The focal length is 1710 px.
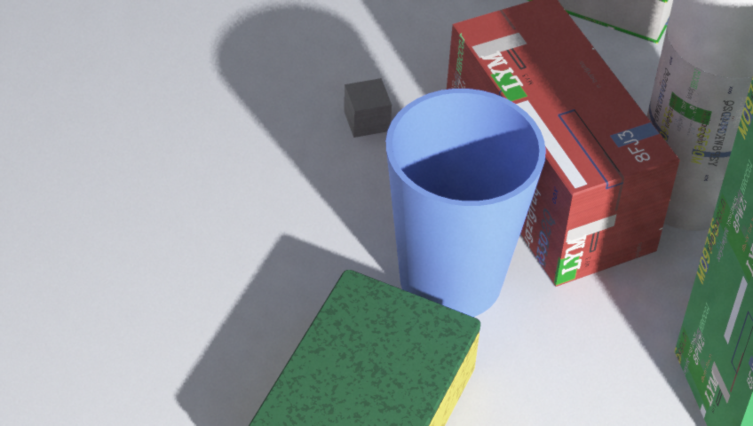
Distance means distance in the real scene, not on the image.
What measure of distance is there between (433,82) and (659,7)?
0.14 metres

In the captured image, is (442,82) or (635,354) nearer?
(635,354)

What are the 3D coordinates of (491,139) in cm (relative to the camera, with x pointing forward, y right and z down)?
(84.8, 5.7, -3.6)

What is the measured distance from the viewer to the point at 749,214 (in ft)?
2.43

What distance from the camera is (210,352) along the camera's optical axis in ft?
2.79

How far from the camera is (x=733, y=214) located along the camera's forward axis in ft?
2.49

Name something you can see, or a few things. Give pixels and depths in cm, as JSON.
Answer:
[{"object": "cube", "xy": [367, 107], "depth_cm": 93.6}]

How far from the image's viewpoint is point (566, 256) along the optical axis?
869mm

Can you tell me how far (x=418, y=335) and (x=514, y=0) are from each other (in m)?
0.29

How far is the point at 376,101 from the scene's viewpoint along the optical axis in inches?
36.99

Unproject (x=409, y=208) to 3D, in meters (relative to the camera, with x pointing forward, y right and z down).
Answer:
(0.807, 0.016, -0.002)

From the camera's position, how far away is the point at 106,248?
0.89 m

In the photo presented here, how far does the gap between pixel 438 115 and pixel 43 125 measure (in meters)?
0.24

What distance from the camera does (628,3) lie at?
1.00 metres

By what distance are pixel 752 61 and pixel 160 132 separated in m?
0.33

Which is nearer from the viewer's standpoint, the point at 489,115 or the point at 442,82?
the point at 489,115

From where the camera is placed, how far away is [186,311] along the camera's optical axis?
34.17 inches
